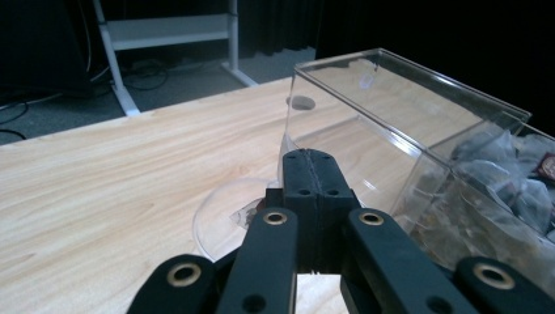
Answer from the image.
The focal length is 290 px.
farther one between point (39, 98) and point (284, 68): point (284, 68)
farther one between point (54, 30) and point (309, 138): point (54, 30)
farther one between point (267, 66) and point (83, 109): point (267, 66)
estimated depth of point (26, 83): 1.4 metres
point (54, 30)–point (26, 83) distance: 0.3 metres
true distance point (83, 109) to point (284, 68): 1.4 metres
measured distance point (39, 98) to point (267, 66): 1.4 metres
